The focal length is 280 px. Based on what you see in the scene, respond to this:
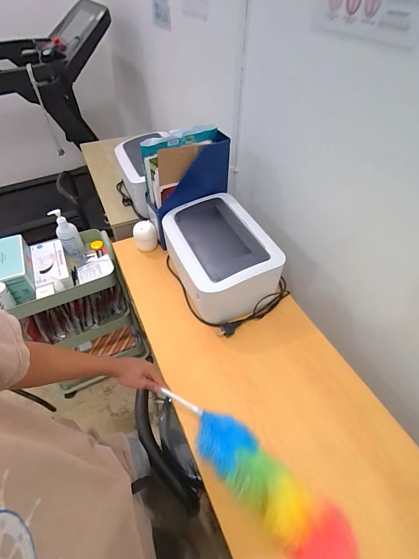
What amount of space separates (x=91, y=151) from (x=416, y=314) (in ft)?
5.07

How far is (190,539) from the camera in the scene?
0.98 m

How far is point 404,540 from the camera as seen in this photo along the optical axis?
1.597 ft

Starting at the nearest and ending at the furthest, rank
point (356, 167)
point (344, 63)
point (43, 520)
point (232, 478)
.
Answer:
point (43, 520)
point (232, 478)
point (344, 63)
point (356, 167)

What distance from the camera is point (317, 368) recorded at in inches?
27.85

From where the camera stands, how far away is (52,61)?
128.0 cm

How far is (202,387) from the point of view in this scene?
0.68m

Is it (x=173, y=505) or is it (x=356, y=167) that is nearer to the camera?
(x=356, y=167)

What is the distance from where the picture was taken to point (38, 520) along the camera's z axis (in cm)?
25.3

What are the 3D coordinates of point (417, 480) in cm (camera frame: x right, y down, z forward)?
(40.9, 39.5, 55.7)

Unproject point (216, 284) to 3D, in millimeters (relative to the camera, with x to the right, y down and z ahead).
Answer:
(17, 12, 679)

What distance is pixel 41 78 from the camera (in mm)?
1344

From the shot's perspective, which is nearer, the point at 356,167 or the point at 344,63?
the point at 344,63

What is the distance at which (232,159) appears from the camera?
1.06m

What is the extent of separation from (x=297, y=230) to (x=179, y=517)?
1.12 meters

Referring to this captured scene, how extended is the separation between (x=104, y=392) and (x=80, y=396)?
10.9 centimetres

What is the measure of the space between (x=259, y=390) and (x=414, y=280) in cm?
61.2

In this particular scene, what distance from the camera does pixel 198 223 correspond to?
820 mm

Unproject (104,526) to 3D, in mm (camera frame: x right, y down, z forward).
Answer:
(-127, 301, 345)

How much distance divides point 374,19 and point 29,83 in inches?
55.10

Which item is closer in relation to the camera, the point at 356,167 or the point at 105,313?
the point at 356,167

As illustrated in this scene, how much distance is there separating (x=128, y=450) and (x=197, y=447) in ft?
0.46

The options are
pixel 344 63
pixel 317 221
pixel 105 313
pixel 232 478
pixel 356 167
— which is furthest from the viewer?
pixel 105 313
